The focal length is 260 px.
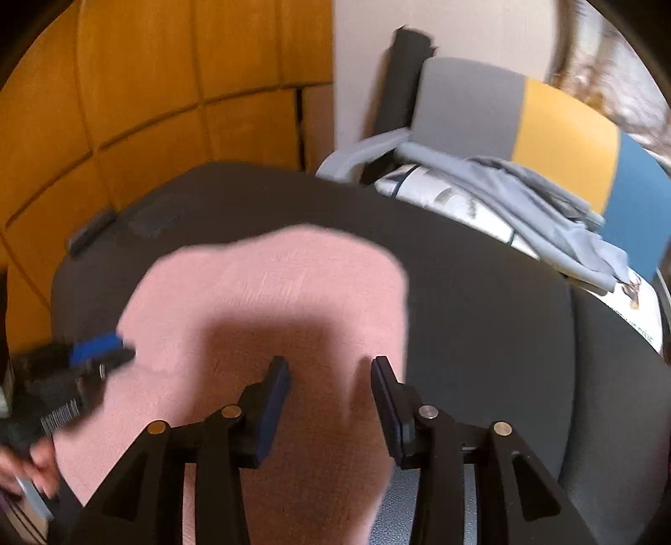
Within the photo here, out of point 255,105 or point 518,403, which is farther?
point 255,105

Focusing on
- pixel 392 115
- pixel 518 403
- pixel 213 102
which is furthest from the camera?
pixel 392 115

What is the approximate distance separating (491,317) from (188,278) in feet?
0.99

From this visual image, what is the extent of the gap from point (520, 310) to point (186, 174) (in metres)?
0.76

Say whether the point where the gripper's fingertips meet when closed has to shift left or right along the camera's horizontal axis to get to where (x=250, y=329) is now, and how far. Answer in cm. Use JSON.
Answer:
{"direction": "left", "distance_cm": 4.7}

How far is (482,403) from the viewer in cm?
18.4

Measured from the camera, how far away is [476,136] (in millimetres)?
642

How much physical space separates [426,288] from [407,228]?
0.380ft

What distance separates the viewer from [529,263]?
30.2 cm

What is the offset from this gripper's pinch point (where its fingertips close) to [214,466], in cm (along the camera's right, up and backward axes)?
(-3.0, -0.7, 7.9)

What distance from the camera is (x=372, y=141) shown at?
69.8 centimetres

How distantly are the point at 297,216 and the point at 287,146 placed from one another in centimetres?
80.1

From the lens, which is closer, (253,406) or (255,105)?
(253,406)

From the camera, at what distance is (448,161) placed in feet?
2.10

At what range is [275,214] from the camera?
0.38 metres

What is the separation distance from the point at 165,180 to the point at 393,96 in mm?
888

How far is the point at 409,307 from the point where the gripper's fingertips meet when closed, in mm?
153

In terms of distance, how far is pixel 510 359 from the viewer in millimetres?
209

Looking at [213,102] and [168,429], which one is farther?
[213,102]

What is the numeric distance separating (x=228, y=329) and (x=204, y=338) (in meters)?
0.02

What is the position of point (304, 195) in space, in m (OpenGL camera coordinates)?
(-0.042, 0.165, -0.419)

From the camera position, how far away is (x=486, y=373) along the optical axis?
0.20 metres

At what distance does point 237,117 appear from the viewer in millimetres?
736

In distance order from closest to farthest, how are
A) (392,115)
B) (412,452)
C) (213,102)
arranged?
1. (412,452)
2. (213,102)
3. (392,115)

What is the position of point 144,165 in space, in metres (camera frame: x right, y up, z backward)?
(-0.567, 0.394, -0.582)

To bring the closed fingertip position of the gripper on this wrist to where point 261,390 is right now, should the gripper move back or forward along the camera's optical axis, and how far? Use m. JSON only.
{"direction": "back", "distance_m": 0.044}

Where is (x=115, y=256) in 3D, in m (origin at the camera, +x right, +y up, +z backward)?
(-0.370, 0.063, -0.338)
